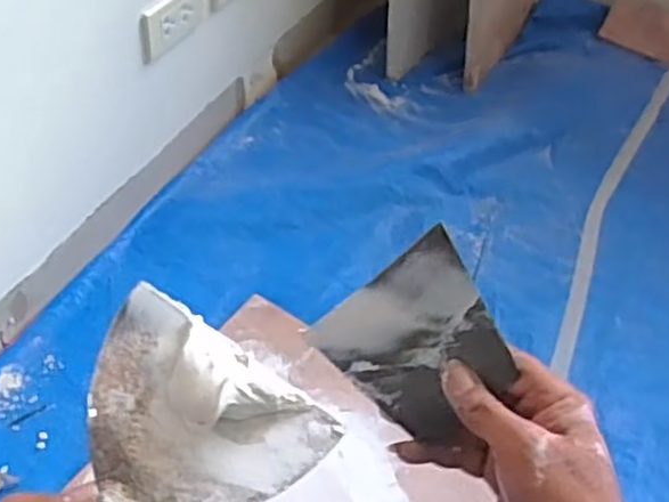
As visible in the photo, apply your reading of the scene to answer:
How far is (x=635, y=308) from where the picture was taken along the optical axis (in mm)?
1185

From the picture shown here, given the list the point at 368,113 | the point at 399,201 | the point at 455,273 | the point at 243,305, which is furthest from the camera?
the point at 368,113

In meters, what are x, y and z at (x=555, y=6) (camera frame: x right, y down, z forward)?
(0.472, -0.523, 1.688)

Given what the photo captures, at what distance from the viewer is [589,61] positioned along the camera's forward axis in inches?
63.51

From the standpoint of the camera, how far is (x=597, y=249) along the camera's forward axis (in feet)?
4.083

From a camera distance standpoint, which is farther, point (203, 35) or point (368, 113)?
point (368, 113)

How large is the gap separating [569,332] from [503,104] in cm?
51.3

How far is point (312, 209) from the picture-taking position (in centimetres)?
121.4

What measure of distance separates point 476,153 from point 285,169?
335 mm

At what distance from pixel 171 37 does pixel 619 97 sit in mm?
910

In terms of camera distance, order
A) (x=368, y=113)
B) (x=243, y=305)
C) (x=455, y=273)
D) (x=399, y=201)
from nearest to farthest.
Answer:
(x=455, y=273) → (x=243, y=305) → (x=399, y=201) → (x=368, y=113)

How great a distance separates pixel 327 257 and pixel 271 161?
203mm

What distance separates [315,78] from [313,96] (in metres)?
0.063

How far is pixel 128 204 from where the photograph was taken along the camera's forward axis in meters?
1.114

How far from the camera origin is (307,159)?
1.283m

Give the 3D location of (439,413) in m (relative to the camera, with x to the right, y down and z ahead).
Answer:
(0.062, 0.096, 0.466)

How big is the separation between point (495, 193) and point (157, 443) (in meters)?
0.975

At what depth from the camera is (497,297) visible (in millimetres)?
1138

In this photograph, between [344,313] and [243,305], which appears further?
[243,305]

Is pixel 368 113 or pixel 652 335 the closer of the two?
pixel 652 335

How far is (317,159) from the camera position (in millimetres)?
1286

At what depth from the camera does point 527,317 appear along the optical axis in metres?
1.117

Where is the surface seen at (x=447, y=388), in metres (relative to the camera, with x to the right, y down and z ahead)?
(0.064, 0.078, 0.446)
